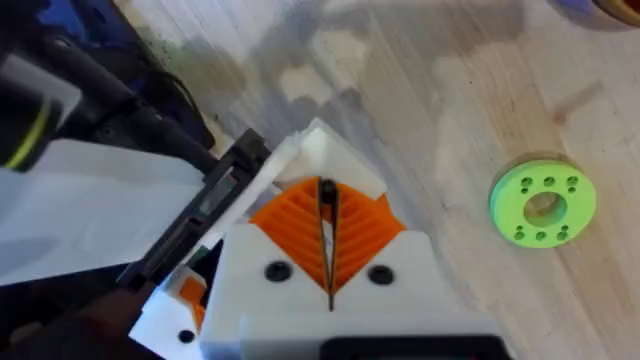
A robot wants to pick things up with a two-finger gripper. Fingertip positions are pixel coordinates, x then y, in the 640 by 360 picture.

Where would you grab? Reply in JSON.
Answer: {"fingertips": [[488, 232], [534, 201]]}

